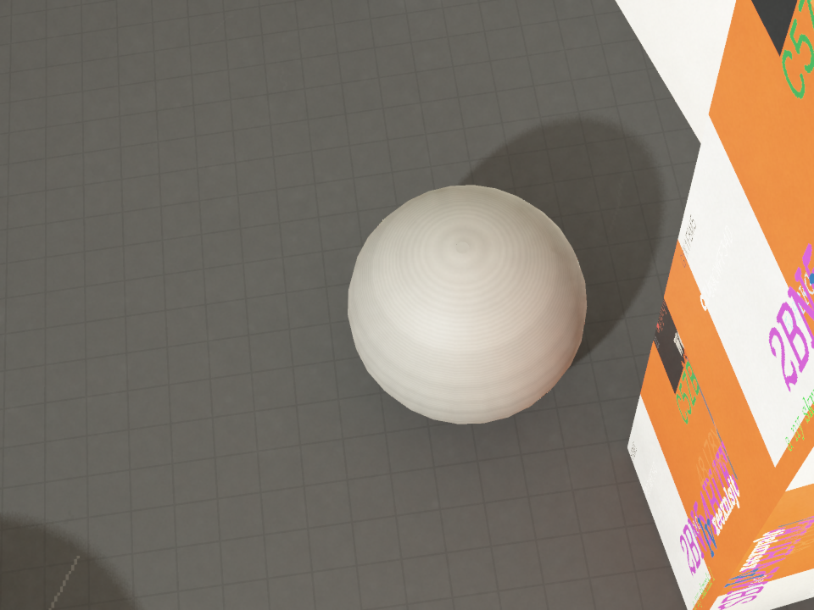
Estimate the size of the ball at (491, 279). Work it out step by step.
Real size ≈ 5.5 cm
Edges: (383, 388), (551, 220)
Size in the image = √((551 - 383)² + (388 - 220)²) = 238 px
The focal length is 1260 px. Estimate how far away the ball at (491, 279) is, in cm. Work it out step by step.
Distance = focal length · real size / size in the image = 1260 · 5.5 / 238 = 29.1 cm
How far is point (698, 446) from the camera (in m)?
0.241
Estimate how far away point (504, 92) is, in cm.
36.1
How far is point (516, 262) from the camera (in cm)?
27.6
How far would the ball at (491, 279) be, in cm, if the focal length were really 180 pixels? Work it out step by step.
Distance = focal length · real size / size in the image = 180 · 5.5 / 238 = 4.2 cm
